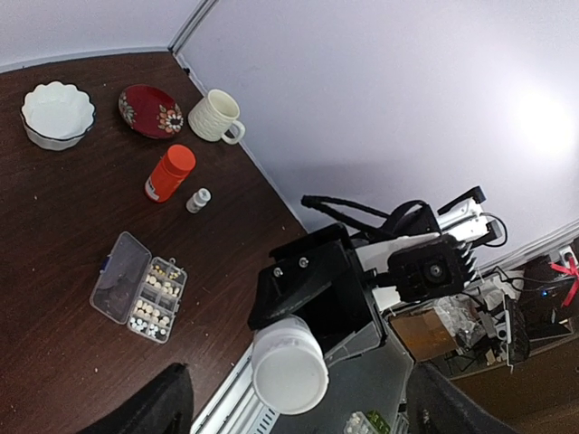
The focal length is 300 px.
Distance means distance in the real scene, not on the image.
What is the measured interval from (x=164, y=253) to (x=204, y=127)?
315mm

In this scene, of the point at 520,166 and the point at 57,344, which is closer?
the point at 57,344

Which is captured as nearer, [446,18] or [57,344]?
[57,344]

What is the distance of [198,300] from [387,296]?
0.367 m

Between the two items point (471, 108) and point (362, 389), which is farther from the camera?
point (362, 389)

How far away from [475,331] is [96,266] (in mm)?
963

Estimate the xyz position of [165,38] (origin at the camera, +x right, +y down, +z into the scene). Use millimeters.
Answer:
(-370, -523, 685)

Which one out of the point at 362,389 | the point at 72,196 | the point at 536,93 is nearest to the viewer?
the point at 72,196

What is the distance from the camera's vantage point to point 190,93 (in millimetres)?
710

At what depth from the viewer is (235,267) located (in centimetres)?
58.3

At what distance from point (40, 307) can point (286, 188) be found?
663mm

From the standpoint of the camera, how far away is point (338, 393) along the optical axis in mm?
614

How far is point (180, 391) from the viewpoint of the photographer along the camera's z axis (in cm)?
7.8

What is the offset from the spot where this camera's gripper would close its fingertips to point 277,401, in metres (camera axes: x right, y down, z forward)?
(-0.009, 0.015, 0.011)

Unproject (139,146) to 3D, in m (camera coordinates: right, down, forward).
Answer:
(-0.310, -0.157, 0.529)

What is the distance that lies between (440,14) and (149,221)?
718 millimetres

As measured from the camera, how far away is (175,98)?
0.663 meters

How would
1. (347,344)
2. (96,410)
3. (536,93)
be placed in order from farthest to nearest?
(536,93) → (96,410) → (347,344)

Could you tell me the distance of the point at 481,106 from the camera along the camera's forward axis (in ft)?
1.815

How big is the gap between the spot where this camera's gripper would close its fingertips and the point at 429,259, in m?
0.115

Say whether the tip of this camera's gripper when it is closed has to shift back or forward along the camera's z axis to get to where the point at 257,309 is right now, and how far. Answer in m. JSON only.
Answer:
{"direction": "forward", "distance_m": 0.070}

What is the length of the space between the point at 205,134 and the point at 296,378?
25.47 inches

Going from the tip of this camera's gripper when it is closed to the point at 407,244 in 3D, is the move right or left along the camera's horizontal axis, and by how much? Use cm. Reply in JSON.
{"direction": "right", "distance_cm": 7.5}

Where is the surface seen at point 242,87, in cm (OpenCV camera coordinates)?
(-15.1, -37.5, 75.8)

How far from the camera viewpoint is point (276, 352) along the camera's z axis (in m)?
0.109

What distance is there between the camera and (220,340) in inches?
19.01

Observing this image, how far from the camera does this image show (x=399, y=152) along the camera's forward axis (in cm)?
68.0
